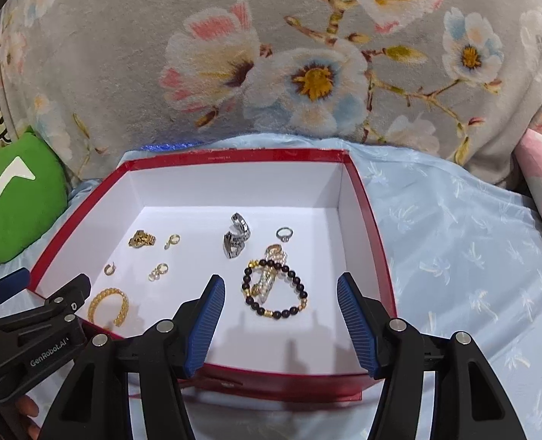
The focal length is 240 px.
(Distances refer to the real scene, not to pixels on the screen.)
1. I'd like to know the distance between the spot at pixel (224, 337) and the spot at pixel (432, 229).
289 millimeters
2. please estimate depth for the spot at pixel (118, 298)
227 millimeters
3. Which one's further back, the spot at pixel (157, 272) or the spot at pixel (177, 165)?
The spot at pixel (177, 165)
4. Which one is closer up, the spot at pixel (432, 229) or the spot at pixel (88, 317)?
The spot at pixel (88, 317)
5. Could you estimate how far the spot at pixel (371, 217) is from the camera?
168 millimeters
